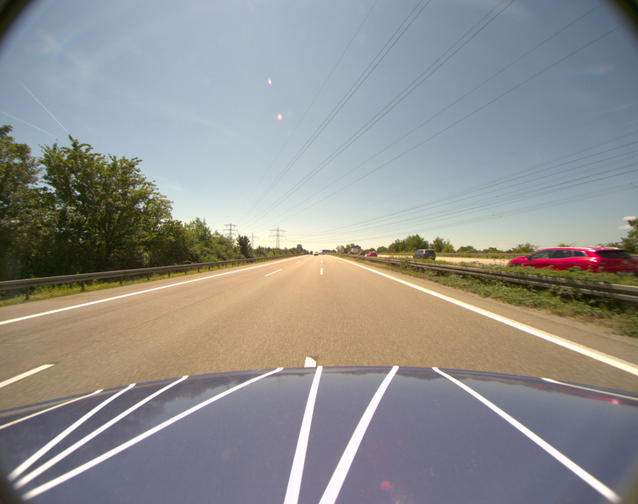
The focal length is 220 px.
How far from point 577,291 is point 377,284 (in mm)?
6226

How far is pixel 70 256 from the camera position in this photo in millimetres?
13889

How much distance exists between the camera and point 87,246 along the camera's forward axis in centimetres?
1446

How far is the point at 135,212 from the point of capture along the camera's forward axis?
61.8ft

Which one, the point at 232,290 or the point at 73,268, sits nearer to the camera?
the point at 232,290

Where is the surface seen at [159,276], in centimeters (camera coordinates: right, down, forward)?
(-1329, 182, 1850)

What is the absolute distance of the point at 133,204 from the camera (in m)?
19.2

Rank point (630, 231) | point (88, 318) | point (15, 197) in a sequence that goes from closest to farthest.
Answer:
1. point (88, 318)
2. point (15, 197)
3. point (630, 231)

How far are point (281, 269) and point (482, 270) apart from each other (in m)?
16.2

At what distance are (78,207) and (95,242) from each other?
299cm

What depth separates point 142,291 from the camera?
10.9 metres

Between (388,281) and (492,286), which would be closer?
(492,286)

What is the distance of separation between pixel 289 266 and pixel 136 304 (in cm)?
1801

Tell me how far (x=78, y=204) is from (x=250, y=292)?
16.0 m

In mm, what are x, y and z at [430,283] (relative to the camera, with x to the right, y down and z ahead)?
(5377, 1421, 10899)

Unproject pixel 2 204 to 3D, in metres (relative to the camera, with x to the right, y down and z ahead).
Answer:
(-16.86, -2.64, 11.88)

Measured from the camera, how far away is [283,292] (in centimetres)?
932

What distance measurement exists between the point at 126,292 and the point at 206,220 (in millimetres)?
24230

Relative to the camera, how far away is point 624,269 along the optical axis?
7335 mm

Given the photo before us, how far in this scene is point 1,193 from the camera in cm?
1153

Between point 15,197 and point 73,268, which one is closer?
point 15,197

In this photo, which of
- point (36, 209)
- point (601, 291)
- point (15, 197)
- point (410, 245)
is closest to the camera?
point (601, 291)

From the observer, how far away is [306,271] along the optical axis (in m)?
19.0
